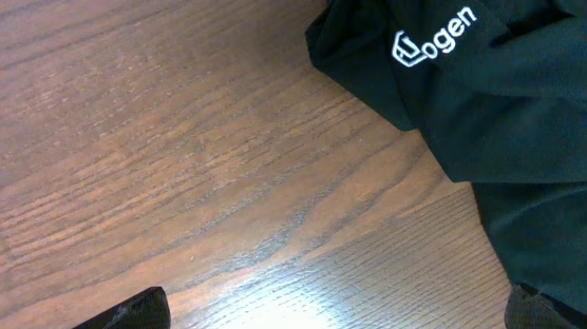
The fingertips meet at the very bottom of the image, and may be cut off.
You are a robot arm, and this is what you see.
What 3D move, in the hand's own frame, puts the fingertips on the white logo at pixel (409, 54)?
4.3 centimeters right, 6.0 centimeters up, 14.4 centimeters forward.
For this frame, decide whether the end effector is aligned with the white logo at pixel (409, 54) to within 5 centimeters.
No.
